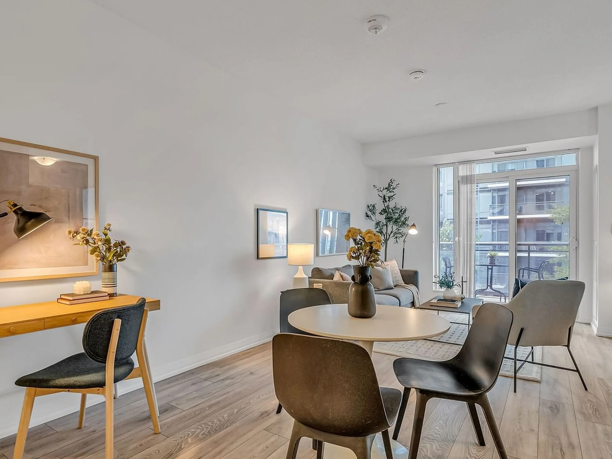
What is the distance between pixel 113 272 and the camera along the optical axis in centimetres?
265

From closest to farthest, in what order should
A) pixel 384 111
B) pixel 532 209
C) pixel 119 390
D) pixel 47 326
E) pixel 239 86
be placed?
pixel 47 326 → pixel 119 390 → pixel 239 86 → pixel 384 111 → pixel 532 209

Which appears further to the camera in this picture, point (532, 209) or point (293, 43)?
point (532, 209)

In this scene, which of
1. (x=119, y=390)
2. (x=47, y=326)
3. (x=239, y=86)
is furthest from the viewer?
(x=239, y=86)

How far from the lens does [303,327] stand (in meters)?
1.92

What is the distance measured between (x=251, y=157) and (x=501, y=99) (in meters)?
3.02

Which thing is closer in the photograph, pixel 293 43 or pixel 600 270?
pixel 293 43

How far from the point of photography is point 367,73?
3.88 meters

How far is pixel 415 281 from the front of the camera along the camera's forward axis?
19.5 ft

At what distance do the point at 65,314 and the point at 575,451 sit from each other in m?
2.99

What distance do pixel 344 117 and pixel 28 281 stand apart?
13.7ft

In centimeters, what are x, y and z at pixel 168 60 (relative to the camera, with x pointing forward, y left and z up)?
(336, 119, 146)

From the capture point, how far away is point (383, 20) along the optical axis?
2935 millimetres

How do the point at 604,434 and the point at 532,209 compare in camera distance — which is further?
the point at 532,209

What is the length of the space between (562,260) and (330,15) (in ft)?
16.8

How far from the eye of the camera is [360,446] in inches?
55.5

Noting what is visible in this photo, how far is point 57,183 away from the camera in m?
2.57

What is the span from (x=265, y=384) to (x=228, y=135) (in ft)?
8.04

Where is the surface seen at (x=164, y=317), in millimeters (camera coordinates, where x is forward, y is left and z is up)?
(3233, 1218, -762)

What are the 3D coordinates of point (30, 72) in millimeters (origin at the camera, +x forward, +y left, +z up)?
(2465, 1777, 1005)

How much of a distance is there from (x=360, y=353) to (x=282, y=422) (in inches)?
57.8

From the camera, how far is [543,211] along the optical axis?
19.5 ft

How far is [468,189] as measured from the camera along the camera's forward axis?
6.47m
